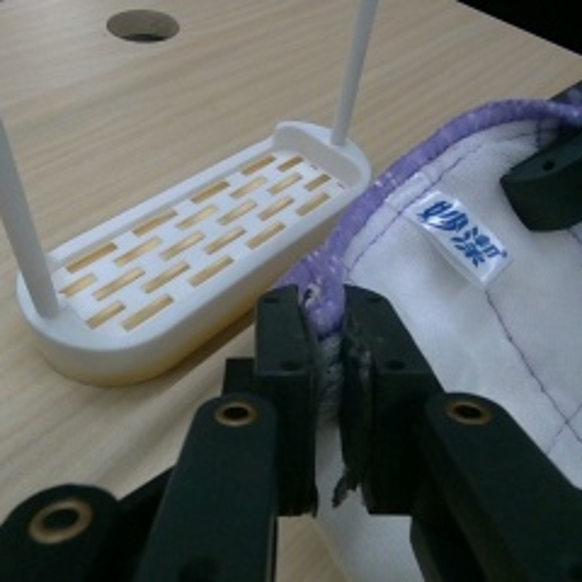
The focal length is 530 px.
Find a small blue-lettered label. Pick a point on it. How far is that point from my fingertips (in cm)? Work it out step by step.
Where the fingertips would meet: pixel (321, 326), depth ≈ 11.4 cm
Small blue-lettered label: pixel (464, 238), depth ≈ 11.6 cm
Ahead = object depth - fingertip depth = 11.6 - 11.4 = 0.2 cm
Right of the fingertips ≈ 3.2 cm
Down from the fingertips ≈ -1.9 cm
Distance = √(ahead² + right² + down²) = √(0.2² + 3.2² + (-1.9)²) = 3.7 cm
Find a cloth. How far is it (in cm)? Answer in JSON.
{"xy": [539, 340], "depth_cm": 13.0}
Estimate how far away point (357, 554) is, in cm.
10.4
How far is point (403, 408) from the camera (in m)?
0.074
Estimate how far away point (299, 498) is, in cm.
7.8
